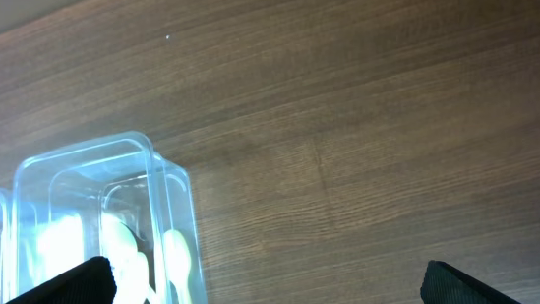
the surface at <122, 6> camera depth (inches): 16.5
distance from camera to the surface at <325, 247> (inches): 12.2
depth to the surface at <432, 51> (inches): 13.3
the surface at <390, 237> distance from viewpoint (inches): 11.9
the surface at <90, 187> distance from viewpoint (inches): 14.3
the surface at <300, 35> depth (from camera) (inches): 14.4
the surface at <144, 44> observed depth (inches): 15.7
real distance the surface at <432, 51> to the surface at <90, 187> (inches): 16.0
